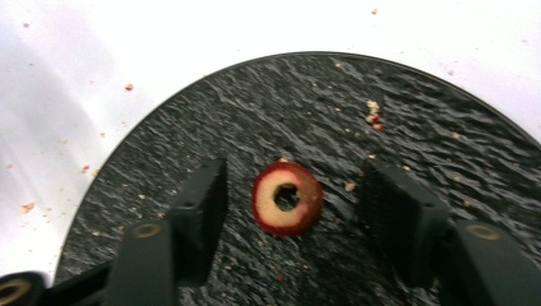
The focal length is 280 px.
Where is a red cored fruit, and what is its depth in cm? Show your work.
Pixel: (285, 175)
Endpoints: (260, 174), (310, 225)
Size in the image = sqrt((310 - 260)**2 + (225 - 174)**2) = 71 px
Actual size ~ 2.7 cm
Depth = focal length * actual size / size in the image = 280 * 2.7 / 71 = 10.6 cm
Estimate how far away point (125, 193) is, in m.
0.129
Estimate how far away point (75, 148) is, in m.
0.164
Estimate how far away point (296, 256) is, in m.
0.116
